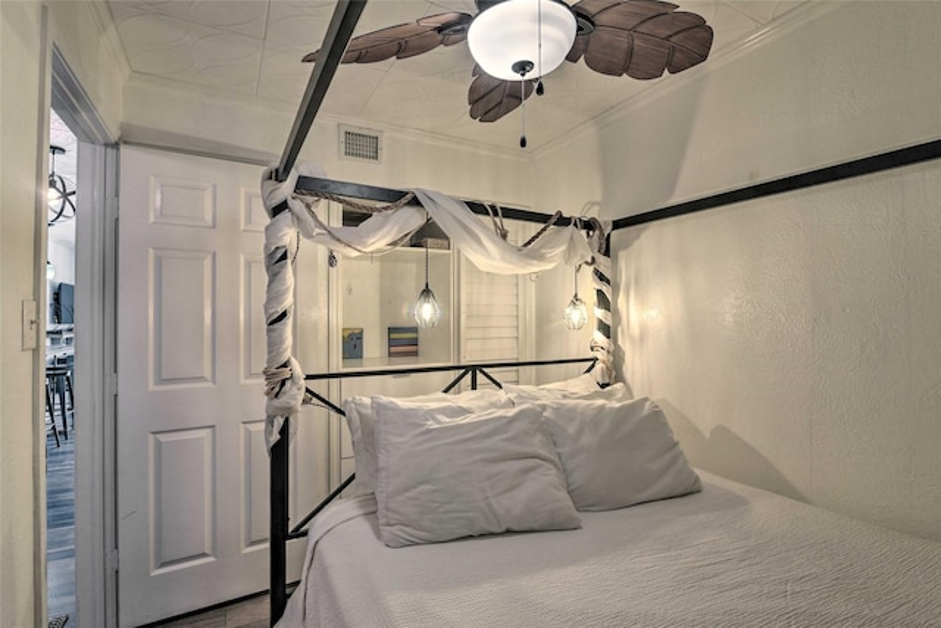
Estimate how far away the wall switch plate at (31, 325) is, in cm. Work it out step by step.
Edges: (30, 299), (30, 350)
Actual size: about 12.9 cm
Size in pixels = 350 - 299 = 51 px
Focal length: about 470 px
Distance from the camera = focal length * actual size / size in pixels = 470 * 12.9 / 51 = 118.9 cm
